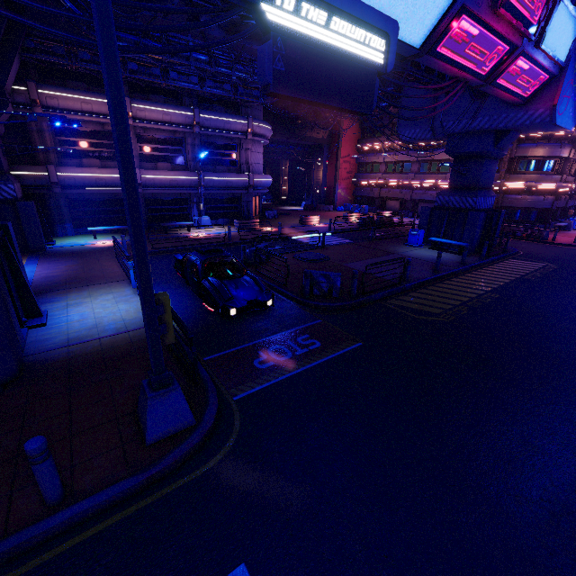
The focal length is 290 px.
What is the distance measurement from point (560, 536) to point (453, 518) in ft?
4.53

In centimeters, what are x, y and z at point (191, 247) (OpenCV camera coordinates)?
(-632, -267, 1881)

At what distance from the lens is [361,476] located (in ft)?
15.3

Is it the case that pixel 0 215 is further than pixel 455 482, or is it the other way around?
pixel 0 215

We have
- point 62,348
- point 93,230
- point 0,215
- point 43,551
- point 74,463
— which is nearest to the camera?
point 43,551

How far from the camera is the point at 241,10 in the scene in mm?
6270

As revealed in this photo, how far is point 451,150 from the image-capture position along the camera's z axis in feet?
63.3

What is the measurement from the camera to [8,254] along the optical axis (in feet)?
26.2

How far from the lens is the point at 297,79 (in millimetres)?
4781

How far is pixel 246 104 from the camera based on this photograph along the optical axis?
25844 mm

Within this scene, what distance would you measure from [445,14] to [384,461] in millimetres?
12246

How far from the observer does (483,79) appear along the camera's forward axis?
12.2 metres

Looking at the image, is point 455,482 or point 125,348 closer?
point 455,482

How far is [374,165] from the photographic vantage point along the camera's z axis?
42000 millimetres

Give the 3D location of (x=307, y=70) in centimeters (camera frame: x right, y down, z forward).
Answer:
(32, -365, 484)

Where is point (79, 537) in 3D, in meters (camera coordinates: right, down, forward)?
(-2.74, 3.28, 3.78)

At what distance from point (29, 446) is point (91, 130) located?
2383 cm

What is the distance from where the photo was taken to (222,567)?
139 inches

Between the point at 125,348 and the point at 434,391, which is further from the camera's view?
the point at 125,348

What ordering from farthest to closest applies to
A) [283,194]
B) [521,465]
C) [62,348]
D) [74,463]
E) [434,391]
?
[283,194] > [62,348] > [434,391] > [521,465] > [74,463]

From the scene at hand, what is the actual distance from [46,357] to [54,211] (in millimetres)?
18212

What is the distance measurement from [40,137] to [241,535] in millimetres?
25263

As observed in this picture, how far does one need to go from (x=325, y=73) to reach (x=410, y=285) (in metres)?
10.0
